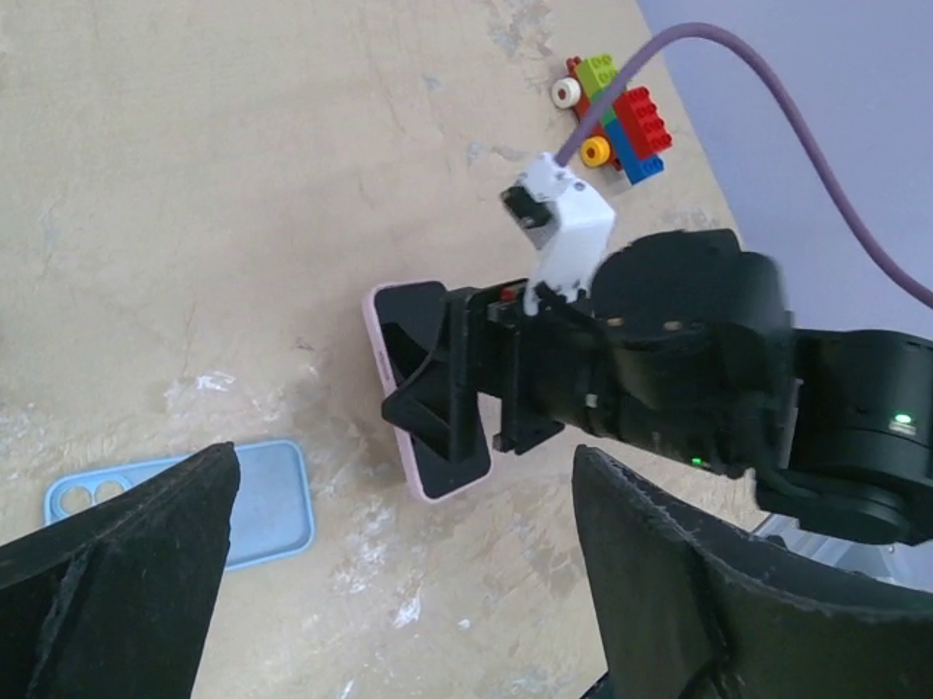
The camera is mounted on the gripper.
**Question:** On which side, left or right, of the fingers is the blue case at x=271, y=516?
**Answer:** left

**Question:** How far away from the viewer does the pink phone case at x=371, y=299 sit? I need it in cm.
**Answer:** 41.4

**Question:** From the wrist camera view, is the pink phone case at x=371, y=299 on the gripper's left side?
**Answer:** Yep.

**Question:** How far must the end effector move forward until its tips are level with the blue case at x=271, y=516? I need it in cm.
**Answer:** 11.5

